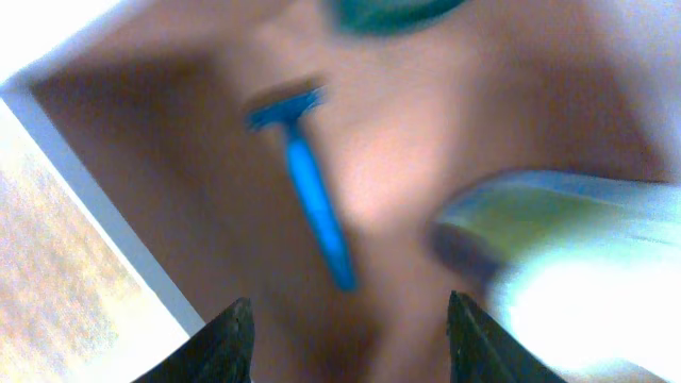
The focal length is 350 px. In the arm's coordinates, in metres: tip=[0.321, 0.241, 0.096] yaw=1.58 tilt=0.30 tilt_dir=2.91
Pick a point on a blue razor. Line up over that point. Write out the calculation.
Blue razor: pixel (289, 101)
Going straight down, the gripper lands at: (324, 224)
Offset right in the image ≈ -0.019 m
Offset up in the image ≈ 0.070 m
Image right, in the arm's axes = (cos(yaw), sin(yaw)) = (cos(1.58), sin(1.58)) = (-0.009, 1.000)
Image up, in the arm's axes = (-sin(yaw), cos(yaw)) = (-1.000, -0.009)
Move = offset right × image right + offset up × image up = -0.019 × (-0.009, 1.000) + 0.070 × (-1.000, -0.009) = (-0.070, -0.020) m
Goal = tip + move = (0.321, 0.241) + (-0.070, -0.020) = (0.251, 0.221) m
Length of the move = √((-0.070)² + (-0.020)²) = 0.073 m
Lined up before moving (within 0.02 m)? 0.073 ≥ 0.02, so no
